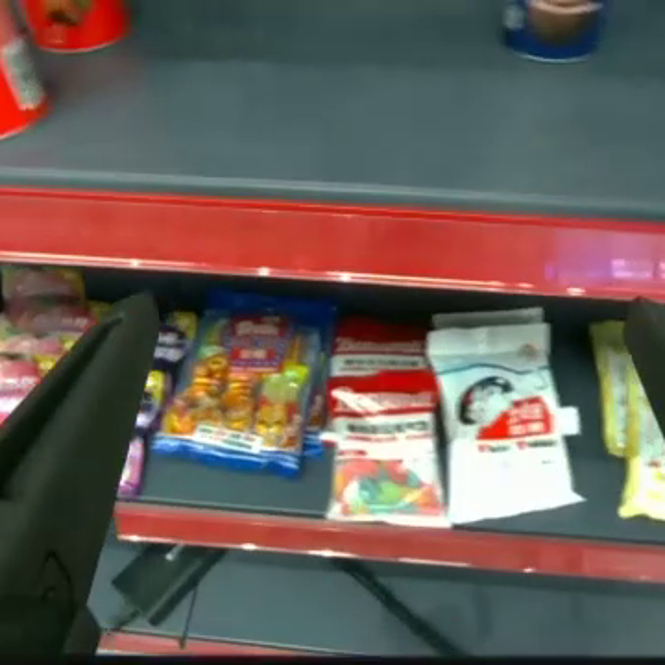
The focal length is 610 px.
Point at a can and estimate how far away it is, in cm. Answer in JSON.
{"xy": [549, 26], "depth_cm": 39.0}
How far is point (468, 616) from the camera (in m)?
0.950
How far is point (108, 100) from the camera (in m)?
0.376
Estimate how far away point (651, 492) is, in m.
0.629
